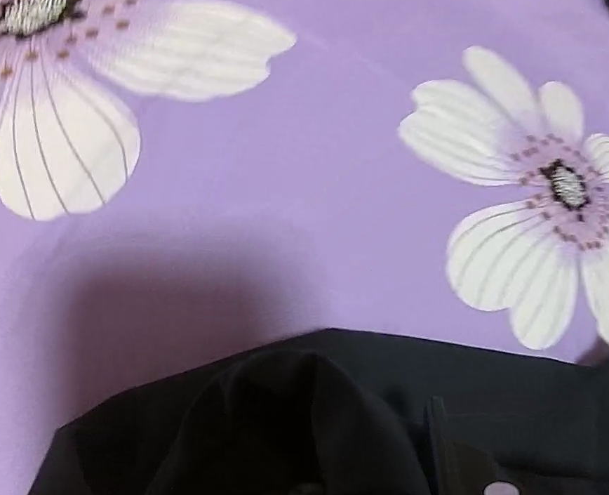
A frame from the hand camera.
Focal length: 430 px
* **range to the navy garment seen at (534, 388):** 0.153 metres
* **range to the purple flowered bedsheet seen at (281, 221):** 0.168 metres
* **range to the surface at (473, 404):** 0.141 metres
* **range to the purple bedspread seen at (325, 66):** 0.209 metres
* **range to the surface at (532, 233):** 0.222 metres
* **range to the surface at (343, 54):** 0.218 metres
